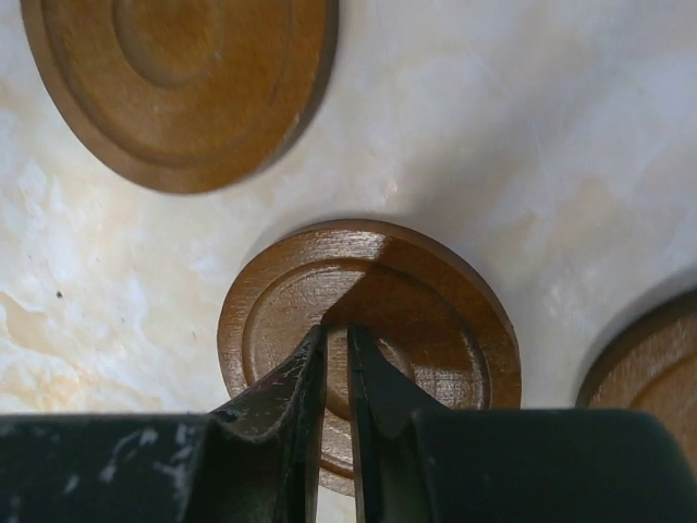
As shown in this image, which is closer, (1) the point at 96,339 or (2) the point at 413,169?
(2) the point at 413,169

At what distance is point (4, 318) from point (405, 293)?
0.213 metres

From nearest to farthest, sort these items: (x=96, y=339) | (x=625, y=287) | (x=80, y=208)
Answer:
(x=625, y=287) → (x=80, y=208) → (x=96, y=339)

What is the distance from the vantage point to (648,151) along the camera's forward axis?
0.110 metres

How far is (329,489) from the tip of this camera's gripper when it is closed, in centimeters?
8.6

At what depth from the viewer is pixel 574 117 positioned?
112 millimetres

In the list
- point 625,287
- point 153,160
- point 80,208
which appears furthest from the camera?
point 80,208

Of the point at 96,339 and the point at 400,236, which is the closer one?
the point at 400,236

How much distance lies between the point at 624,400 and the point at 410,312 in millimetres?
66

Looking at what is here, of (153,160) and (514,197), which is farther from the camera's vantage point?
(153,160)

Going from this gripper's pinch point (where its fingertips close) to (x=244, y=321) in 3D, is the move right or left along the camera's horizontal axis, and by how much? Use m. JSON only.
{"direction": "left", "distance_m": 0.034}

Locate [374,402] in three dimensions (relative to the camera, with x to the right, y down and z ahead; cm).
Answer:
(0.5, 2.4, 7.5)

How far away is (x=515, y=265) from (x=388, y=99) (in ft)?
0.206

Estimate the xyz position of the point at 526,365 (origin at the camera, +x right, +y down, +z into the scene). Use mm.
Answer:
(59, 33, 140)

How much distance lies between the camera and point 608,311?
12.6cm

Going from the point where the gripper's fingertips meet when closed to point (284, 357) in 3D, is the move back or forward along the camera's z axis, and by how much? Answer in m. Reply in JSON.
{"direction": "back", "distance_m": 0.048}

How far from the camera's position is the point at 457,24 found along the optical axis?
0.372 feet

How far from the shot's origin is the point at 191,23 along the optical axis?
13.0cm

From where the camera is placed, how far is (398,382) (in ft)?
0.285

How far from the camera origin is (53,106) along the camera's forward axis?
16.3 cm

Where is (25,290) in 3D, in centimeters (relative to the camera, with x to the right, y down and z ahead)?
(-15.7, 1.2, 20.5)

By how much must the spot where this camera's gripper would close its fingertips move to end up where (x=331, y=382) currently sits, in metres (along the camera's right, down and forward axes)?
(-0.002, 0.022, 0.004)

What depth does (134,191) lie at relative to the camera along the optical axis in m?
0.165

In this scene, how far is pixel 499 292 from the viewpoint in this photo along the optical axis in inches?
5.28

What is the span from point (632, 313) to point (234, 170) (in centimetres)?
12.9

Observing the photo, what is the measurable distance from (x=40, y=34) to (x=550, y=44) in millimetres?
161

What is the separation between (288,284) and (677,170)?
0.116 meters
